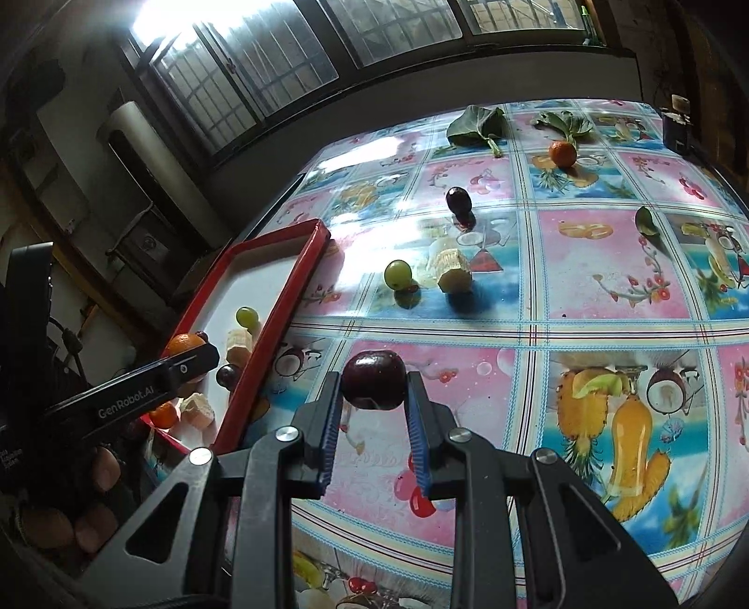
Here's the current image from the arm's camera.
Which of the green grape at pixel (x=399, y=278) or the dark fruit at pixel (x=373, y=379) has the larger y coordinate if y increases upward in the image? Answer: the green grape
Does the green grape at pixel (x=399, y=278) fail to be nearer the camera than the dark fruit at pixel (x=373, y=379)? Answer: yes
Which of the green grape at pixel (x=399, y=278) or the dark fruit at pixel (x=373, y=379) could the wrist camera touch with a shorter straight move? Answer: the dark fruit
